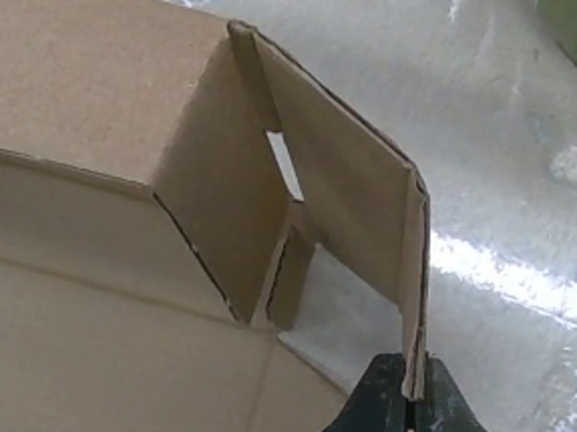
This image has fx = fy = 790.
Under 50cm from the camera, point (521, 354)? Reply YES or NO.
YES
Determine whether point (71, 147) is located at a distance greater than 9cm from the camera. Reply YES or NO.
YES
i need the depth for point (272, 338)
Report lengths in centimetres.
23.6cm
